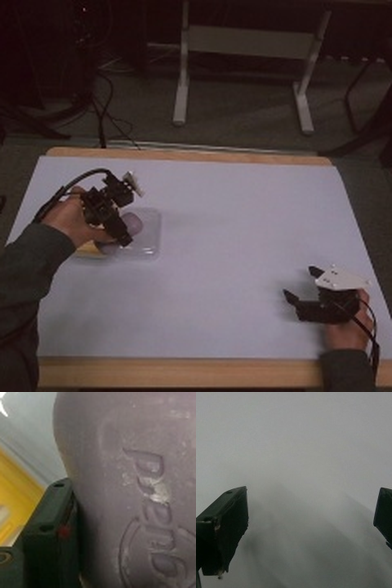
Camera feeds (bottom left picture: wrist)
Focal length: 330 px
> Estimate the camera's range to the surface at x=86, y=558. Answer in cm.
8.8 centimeters
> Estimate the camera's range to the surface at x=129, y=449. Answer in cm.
7.5 centimeters
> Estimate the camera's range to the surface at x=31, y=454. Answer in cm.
20.2 centimeters
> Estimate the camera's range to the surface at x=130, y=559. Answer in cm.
8.0 centimeters
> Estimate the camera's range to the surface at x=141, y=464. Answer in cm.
7.5 centimeters
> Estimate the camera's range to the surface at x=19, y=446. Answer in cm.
20.2 centimeters
